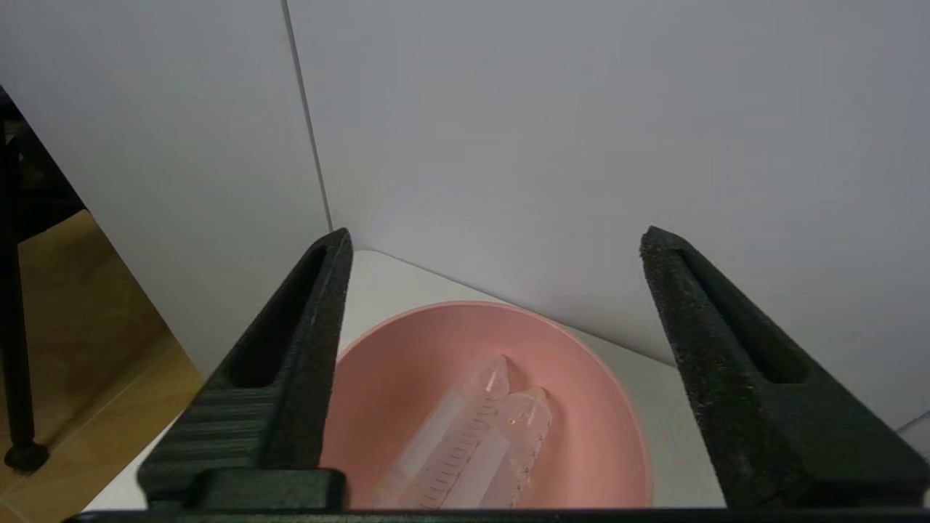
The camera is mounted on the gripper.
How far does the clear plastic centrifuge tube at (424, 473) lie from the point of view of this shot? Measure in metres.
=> Estimated at 0.249 m.
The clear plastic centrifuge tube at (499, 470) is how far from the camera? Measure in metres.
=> Somewhere near 0.256 m.
